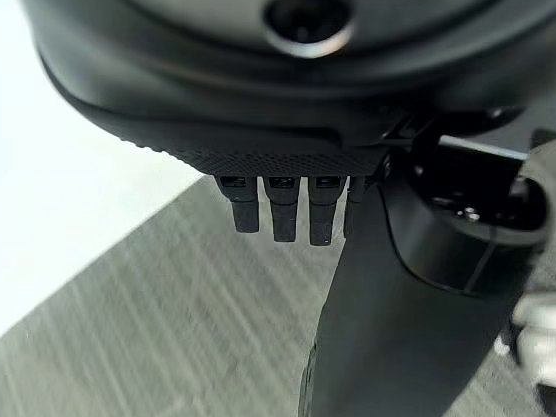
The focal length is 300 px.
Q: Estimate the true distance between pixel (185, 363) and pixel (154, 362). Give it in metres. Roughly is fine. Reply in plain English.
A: The direct distance between pixel (185, 363) and pixel (154, 362) works out to 0.07 m.
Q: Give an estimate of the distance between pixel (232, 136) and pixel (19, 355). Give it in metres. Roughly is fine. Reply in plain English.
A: Going straight from pixel (232, 136) to pixel (19, 355) covers 0.95 m.
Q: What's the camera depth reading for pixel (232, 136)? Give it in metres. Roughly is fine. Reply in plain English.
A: The distance between the lens and pixel (232, 136) is 0.07 m.
